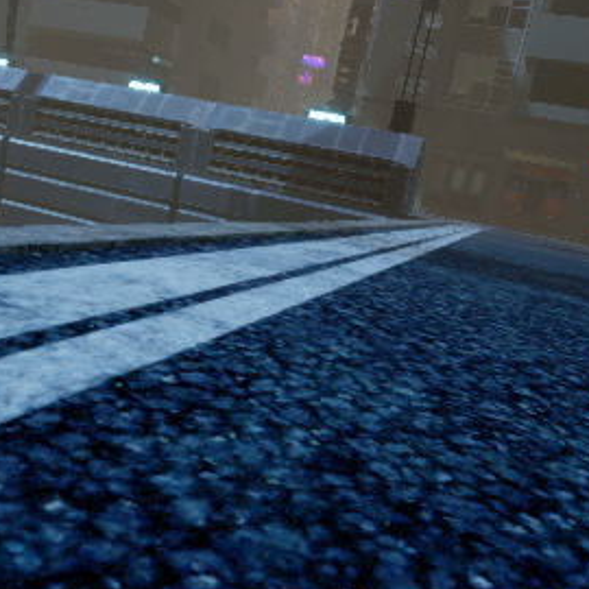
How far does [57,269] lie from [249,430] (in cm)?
128

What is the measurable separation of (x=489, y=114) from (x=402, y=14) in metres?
5.25

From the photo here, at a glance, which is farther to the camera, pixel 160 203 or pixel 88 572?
pixel 160 203

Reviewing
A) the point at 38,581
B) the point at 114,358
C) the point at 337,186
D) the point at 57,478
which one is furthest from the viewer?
the point at 337,186

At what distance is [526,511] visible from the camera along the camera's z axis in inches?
40.8

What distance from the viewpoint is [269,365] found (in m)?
1.49

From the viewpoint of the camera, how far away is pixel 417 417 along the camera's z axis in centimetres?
136

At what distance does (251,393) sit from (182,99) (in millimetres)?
19861

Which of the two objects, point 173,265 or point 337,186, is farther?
point 337,186

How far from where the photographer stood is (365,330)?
2.08m

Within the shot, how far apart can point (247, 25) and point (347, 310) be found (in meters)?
43.4

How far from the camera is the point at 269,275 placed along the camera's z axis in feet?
9.01

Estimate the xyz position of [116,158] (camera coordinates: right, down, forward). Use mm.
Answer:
(-5285, -4030, 20114)

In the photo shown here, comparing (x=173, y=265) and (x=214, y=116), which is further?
(x=214, y=116)

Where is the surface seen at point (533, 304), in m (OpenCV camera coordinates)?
(1.21, 0.05, 3.71)

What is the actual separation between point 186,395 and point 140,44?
3469 cm

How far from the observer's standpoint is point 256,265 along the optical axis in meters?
2.98

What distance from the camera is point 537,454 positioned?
51.3 inches

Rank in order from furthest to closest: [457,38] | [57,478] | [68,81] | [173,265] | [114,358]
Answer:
1. [457,38]
2. [68,81]
3. [173,265]
4. [114,358]
5. [57,478]

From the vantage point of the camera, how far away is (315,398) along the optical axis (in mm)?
1336

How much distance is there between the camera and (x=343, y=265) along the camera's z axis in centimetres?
367

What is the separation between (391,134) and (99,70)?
19.3 m

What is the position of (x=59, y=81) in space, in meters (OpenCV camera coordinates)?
(-7.31, -6.60, 20.96)
